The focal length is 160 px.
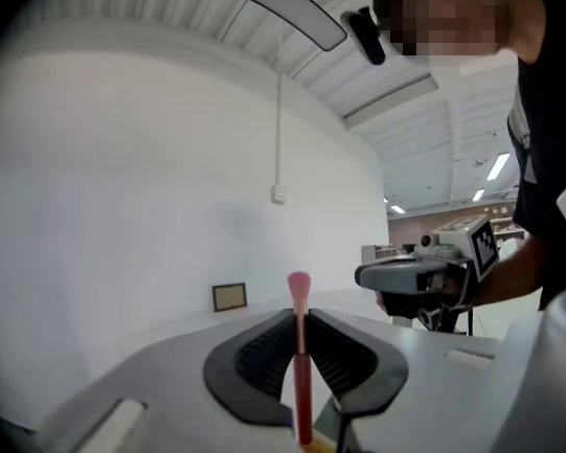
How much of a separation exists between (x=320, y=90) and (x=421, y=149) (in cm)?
189.9

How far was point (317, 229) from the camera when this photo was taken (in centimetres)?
110.2

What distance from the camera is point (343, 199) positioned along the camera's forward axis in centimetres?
137.5

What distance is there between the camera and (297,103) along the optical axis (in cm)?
120.4

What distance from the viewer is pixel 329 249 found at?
1.151 metres

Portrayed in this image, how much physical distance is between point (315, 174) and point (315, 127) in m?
0.518

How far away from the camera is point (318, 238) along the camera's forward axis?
109.9 cm

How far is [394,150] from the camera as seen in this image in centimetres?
206.0

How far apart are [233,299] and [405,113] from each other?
2.510 m

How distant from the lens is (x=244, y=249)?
30.42 inches

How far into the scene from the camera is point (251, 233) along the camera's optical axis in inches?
31.84

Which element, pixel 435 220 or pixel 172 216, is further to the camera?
pixel 435 220

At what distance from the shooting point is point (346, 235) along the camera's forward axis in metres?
1.320

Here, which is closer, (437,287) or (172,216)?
(437,287)

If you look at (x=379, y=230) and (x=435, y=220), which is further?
(x=435, y=220)

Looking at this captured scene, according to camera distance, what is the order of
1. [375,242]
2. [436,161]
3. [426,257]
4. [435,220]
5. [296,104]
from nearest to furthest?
[426,257] < [296,104] < [375,242] < [436,161] < [435,220]

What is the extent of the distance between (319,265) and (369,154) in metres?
1.965

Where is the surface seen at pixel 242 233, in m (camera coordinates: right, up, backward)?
(-0.204, -0.036, -0.777)

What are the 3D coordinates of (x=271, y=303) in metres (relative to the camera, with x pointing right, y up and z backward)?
(-0.061, -0.380, -0.725)

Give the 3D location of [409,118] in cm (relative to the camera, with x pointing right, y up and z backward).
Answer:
(154.9, 139.5, -139.9)

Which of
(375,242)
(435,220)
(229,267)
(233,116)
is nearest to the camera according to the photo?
(229,267)

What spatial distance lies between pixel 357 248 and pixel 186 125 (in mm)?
1597

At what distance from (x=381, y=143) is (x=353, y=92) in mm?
1025
